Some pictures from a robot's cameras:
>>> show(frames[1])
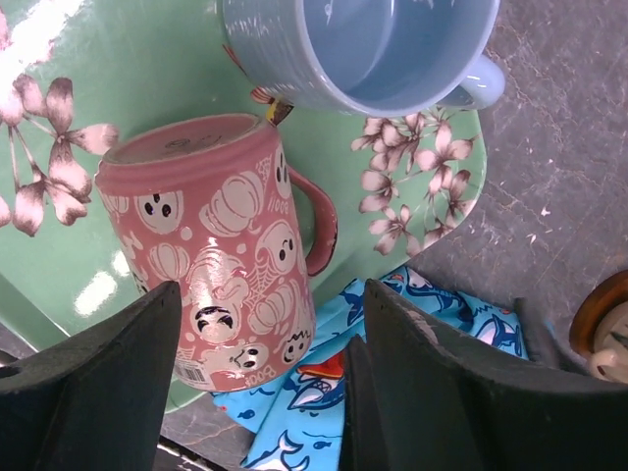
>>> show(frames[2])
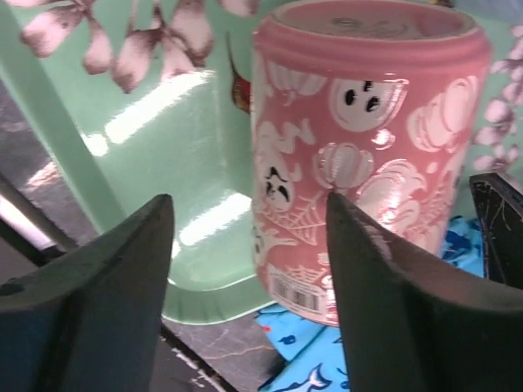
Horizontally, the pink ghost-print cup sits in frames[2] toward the right.
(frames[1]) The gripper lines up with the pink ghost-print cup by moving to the left.
